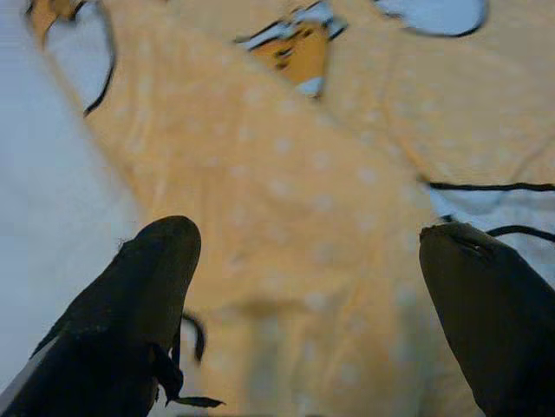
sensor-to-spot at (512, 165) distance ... 26.2 cm
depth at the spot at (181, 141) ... 26.2 cm
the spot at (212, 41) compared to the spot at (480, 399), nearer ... The spot at (480, 399)
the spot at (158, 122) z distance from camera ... 28.0 cm
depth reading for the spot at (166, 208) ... 24.5 cm
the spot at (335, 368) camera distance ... 17.3 cm
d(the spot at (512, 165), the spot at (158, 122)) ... 27.5 cm
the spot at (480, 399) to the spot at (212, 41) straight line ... 32.2 cm
